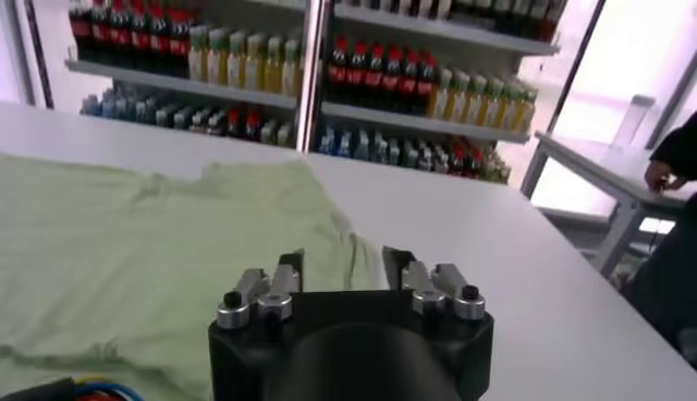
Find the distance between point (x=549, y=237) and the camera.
571 millimeters
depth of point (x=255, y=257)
397 millimeters
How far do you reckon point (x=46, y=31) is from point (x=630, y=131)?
2772 millimeters
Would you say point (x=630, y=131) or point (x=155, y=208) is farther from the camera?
Point (x=630, y=131)
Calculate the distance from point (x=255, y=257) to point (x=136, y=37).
1370 millimeters
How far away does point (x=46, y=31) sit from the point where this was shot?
1904 millimeters
